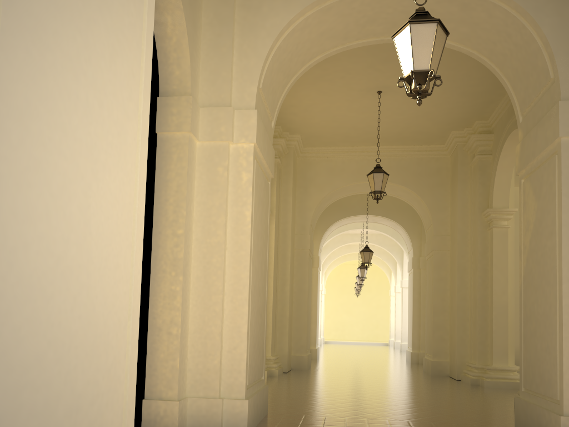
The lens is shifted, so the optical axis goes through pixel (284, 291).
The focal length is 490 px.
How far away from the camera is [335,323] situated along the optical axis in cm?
4069

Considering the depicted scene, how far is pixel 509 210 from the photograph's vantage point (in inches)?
457

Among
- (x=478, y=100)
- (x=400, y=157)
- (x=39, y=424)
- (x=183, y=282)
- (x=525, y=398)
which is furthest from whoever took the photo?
(x=400, y=157)

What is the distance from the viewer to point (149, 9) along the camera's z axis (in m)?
2.91

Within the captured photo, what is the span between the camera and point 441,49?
4.27 metres

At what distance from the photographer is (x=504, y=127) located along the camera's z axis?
11232 mm

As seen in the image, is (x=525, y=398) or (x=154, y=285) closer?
(x=154, y=285)

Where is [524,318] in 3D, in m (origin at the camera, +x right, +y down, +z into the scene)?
(3.28, 0.37, 6.66)

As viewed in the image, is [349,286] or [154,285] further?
[349,286]

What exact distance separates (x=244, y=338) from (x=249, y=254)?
103 cm

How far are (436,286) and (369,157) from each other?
14.0 feet

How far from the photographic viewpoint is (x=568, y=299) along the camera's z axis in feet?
17.9

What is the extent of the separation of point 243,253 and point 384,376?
27.6 feet

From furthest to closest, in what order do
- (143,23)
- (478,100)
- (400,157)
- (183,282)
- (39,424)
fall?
1. (400,157)
2. (478,100)
3. (183,282)
4. (143,23)
5. (39,424)

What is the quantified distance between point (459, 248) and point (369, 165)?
145 inches

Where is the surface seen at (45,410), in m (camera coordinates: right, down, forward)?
(-0.98, 0.49, 1.99)

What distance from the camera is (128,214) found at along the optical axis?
2.69 metres

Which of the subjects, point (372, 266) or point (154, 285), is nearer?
point (154, 285)

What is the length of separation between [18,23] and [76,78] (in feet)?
1.27

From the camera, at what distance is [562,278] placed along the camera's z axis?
5.50 meters

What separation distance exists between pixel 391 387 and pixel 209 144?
6993 millimetres

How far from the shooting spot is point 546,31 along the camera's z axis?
224 inches

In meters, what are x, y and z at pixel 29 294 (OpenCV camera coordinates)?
(-0.98, 0.01, 1.87)
